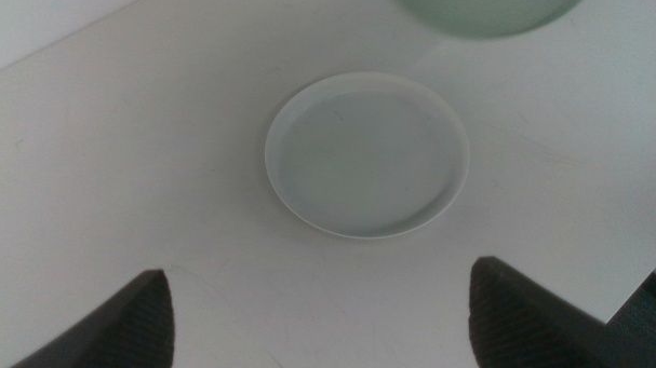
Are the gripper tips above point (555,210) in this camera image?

no

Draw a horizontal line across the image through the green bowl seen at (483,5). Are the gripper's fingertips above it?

no

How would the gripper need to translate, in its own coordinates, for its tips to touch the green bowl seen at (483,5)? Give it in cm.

right by 13.2, up by 5.8 and forward by 30.5

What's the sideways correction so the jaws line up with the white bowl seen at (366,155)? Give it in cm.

right by 5.1

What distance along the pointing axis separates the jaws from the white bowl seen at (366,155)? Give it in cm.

33.9

